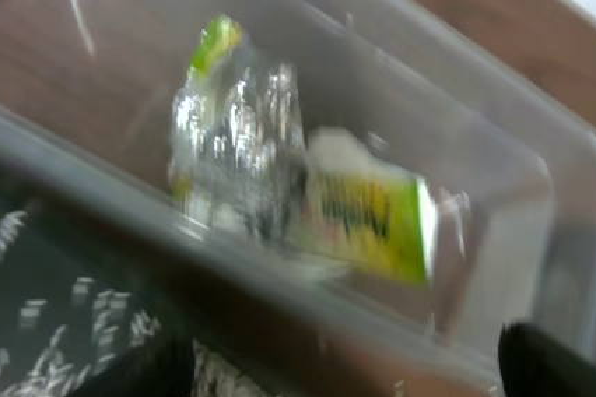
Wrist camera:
(1) How much more must the gripper move forward for its fingers to be level with the silver foil located at (238, 143)?
Solution: approximately 0.115 metres
(2) Say the move that gets the fingers lined up with the silver foil located at (238, 143).
Solution: left: 0.047 metres; up: 0.001 metres
